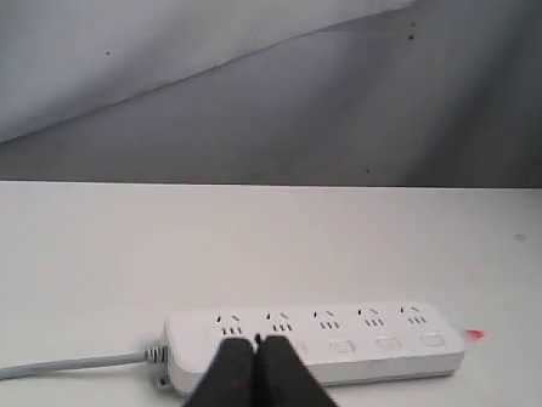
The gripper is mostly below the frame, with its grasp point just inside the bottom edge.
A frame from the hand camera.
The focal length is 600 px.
- For alignment with the power strip @ <362, 342>, what lateral step should the arm take (cm)? Format: JSON Use signs: + is right.
- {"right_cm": 8.8}
- How far in front of the end effector tip, along its axis, is the power strip @ <362, 342> (cm)? Format: JSON
- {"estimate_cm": 31.5}
